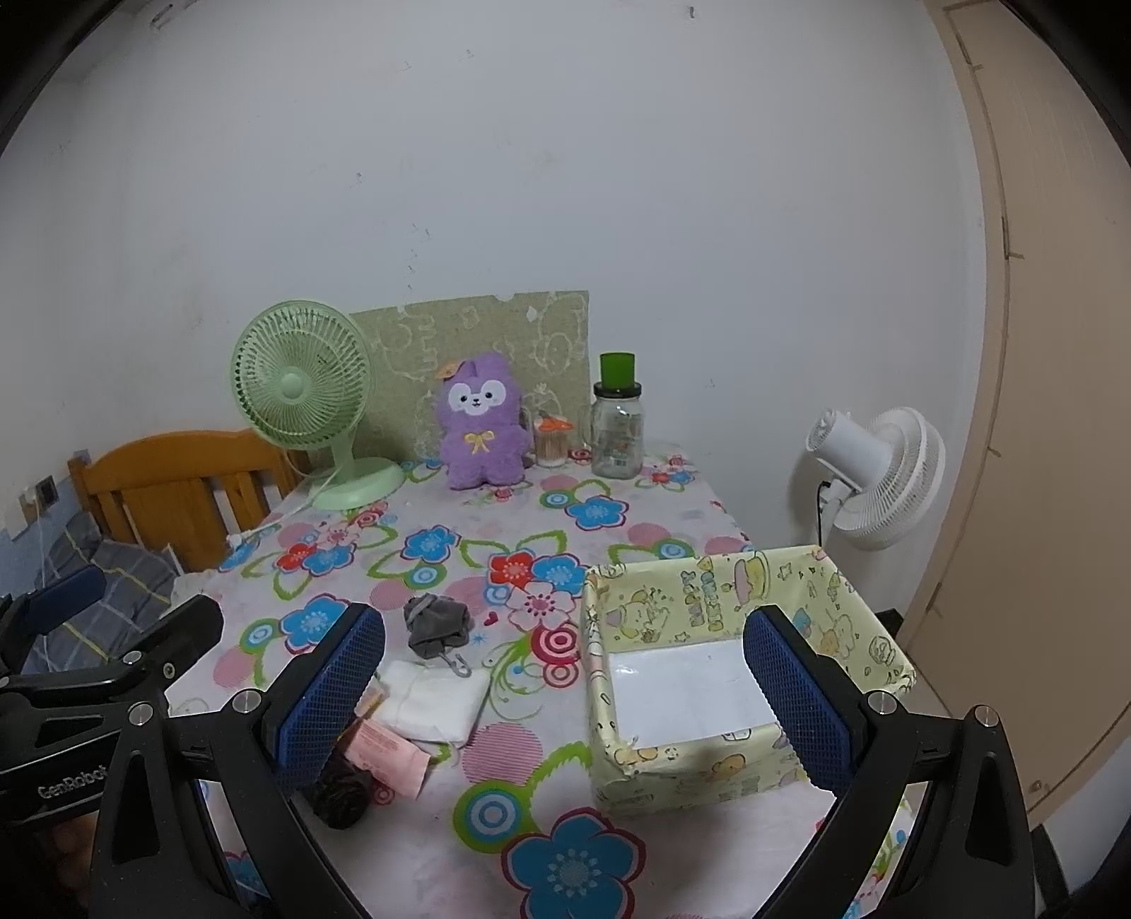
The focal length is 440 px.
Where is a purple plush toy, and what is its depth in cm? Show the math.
Location: (485, 442)
Endpoints: (440, 424), (518, 416)
Apparent size = √((518 − 440)² + (424 − 416)²) = 78 px
Real size ≈ 12.4 cm
Distance from the camera = focal length × real size / apparent size = 440 × 12.4 / 78 = 69.9 cm
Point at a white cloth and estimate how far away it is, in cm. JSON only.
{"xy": [430, 703], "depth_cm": 28.1}
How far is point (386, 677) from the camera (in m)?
0.306
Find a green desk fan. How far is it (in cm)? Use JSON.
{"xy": [300, 362], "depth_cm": 47.9}
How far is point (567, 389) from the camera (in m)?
0.752
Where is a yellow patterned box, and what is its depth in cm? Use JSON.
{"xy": [681, 601], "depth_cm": 31.4}
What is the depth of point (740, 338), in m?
0.722
